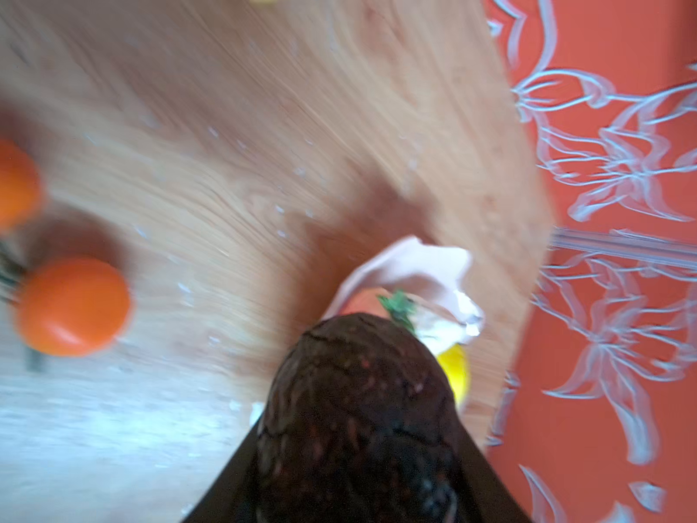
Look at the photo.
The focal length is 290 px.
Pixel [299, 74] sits 21.2 centimetres from the camera.
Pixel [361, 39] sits 24.0 centimetres from the camera.
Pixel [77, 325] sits 13.3 centimetres from the camera.
